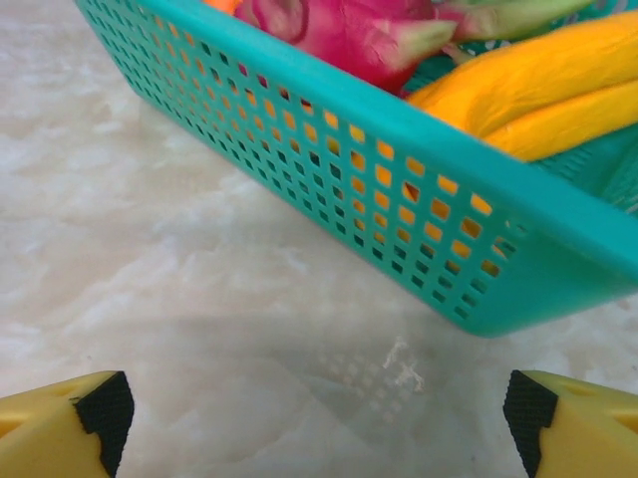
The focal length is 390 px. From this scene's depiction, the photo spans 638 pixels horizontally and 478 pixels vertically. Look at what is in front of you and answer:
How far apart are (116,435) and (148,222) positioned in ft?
0.451

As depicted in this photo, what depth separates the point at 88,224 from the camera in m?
0.203

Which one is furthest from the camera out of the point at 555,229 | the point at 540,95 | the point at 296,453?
the point at 540,95

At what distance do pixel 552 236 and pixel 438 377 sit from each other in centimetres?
10.0

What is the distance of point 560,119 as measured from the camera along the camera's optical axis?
0.643 ft

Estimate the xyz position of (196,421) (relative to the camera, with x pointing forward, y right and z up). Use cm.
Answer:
(14.6, -4.6, -6.7)

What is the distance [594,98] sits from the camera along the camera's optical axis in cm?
19.5

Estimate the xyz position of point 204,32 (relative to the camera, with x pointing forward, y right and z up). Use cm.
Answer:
(12.5, -3.7, 6.8)

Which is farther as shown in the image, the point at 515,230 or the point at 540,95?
the point at 540,95

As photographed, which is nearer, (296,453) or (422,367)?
(296,453)

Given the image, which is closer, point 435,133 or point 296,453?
point 435,133

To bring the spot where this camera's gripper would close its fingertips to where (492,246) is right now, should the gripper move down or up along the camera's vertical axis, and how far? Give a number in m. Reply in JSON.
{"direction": "up", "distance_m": 0.034}

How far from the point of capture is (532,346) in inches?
6.84

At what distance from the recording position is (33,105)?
26.5 centimetres

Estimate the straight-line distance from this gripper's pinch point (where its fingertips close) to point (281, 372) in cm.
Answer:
7.1

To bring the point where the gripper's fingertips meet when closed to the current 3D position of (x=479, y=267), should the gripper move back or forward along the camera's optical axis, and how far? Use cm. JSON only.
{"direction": "forward", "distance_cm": 3.1}

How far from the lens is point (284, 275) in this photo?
190 mm

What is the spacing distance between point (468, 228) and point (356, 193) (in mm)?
44

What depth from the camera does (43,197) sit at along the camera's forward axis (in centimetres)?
21.3

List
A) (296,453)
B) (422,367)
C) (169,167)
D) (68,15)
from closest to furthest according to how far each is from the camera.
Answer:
(296,453) → (422,367) → (169,167) → (68,15)

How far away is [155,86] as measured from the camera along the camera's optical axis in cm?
22.9

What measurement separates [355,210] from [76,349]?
12.9cm

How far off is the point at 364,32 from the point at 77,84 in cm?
21.8

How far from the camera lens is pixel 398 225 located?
14.1cm

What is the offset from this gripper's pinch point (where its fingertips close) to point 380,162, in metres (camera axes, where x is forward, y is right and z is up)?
(0.024, 0.018, 0.059)

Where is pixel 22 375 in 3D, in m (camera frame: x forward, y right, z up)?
(0.153, -0.117, -0.052)

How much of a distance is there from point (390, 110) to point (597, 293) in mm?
69
